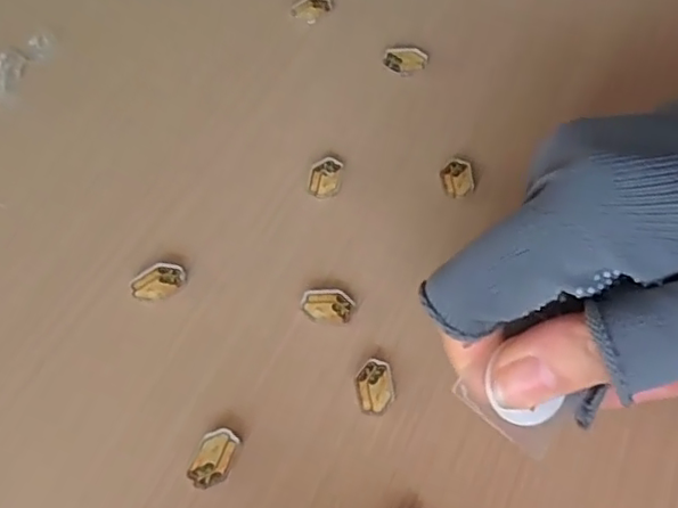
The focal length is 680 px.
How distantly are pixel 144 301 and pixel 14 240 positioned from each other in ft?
0.167

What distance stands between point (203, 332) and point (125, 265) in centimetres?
3.6

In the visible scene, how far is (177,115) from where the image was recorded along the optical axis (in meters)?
0.256

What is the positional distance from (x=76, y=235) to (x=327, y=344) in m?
0.091

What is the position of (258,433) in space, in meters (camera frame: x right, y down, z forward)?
(-0.023, 0.051, 0.194)

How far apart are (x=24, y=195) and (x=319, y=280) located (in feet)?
0.347

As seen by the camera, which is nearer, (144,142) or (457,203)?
(457,203)

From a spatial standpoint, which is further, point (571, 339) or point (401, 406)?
point (401, 406)

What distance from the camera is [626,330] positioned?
15.2 cm

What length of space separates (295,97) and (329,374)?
4.27 inches

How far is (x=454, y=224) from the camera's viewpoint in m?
0.223

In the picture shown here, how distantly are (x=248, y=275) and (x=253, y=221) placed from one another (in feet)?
0.068

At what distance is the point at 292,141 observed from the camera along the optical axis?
0.246 metres

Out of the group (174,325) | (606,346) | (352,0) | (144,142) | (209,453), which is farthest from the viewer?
(352,0)

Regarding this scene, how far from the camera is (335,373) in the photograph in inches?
7.91

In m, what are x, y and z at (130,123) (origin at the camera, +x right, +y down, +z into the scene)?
(-0.076, -0.048, 0.255)

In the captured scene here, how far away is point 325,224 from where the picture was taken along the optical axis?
0.228 metres

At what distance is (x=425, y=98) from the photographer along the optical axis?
0.836 feet

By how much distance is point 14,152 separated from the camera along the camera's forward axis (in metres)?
0.246

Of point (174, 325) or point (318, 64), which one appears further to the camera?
point (318, 64)

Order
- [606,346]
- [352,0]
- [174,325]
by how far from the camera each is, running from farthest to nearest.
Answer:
1. [352,0]
2. [174,325]
3. [606,346]

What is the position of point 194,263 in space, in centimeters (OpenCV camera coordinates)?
(-4.6, 0.3, 22.2)

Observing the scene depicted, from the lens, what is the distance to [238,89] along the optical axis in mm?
261
